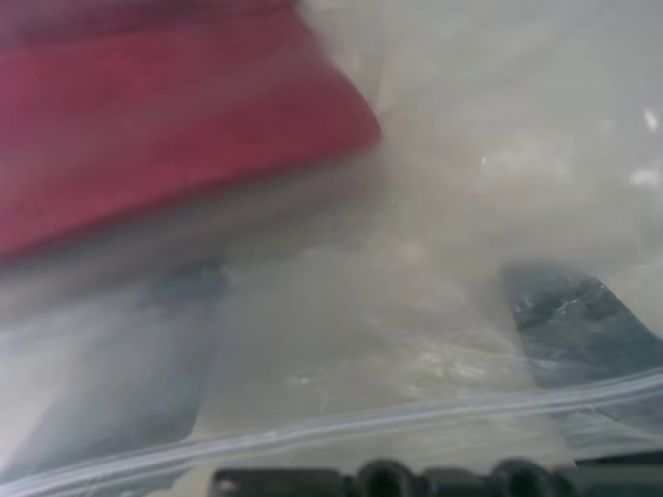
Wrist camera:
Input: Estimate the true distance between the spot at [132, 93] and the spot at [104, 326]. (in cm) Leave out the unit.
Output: 10.6
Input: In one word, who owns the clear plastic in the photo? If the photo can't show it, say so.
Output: Unknown
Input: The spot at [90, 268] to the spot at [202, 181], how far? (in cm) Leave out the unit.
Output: 6.6
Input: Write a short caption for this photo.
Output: Blurry close-up through clear plastic
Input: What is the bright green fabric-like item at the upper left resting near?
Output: It's red, not green, and it's near clear plastic.
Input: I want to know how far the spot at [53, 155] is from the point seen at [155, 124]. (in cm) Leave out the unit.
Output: 4.8
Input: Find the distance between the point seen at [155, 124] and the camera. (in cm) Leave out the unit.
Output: 18.5
